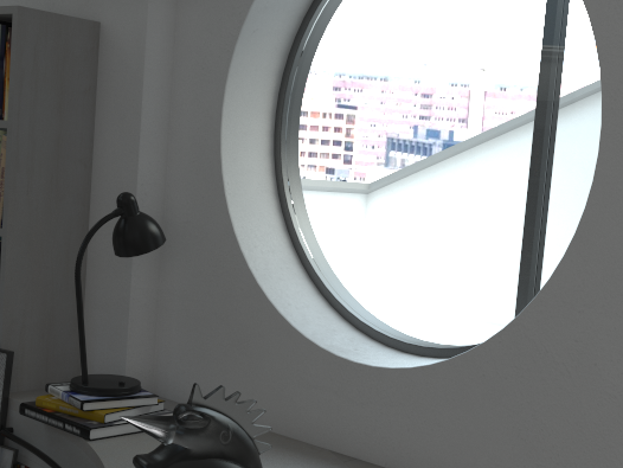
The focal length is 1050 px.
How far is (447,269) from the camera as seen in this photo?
23.3 metres

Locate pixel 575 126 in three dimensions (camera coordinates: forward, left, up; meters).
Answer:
(38.95, -9.85, 4.03)

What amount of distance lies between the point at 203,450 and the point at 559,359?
1026 mm

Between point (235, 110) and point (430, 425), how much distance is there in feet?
4.45

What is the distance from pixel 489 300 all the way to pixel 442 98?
39.2ft

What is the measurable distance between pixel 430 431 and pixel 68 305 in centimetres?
158

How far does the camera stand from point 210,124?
12.3 feet

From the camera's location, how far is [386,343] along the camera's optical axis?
3529 mm

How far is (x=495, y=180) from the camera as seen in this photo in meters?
23.0

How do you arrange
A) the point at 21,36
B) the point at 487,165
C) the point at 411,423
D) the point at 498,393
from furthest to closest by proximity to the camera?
the point at 487,165, the point at 21,36, the point at 411,423, the point at 498,393

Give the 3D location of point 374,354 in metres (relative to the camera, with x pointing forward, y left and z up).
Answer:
(3.40, -0.21, -0.39)

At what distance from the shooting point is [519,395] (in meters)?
2.87

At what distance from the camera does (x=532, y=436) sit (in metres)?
2.84

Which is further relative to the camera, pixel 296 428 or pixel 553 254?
pixel 553 254

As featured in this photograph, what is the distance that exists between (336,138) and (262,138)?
29.7 m

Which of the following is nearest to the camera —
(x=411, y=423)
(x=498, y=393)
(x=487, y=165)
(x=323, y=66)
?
(x=498, y=393)

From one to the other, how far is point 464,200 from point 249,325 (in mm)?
19959

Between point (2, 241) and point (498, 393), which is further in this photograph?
point (2, 241)

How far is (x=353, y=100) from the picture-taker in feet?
110

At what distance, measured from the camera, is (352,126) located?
110ft

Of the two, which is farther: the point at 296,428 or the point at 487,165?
the point at 487,165

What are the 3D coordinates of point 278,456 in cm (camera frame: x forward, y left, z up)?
(323, 10, -69)

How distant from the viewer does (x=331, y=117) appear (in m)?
33.4
